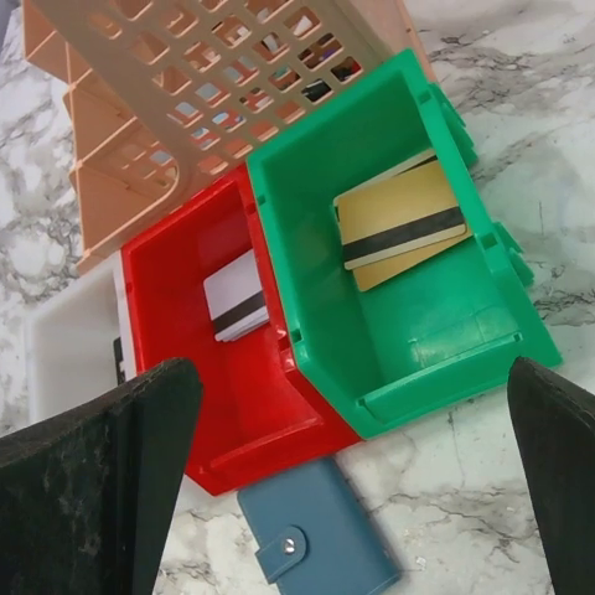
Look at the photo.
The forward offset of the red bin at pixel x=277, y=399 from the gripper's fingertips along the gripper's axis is 10.8 cm.
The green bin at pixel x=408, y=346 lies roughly 19.0 cm from the fingertips.
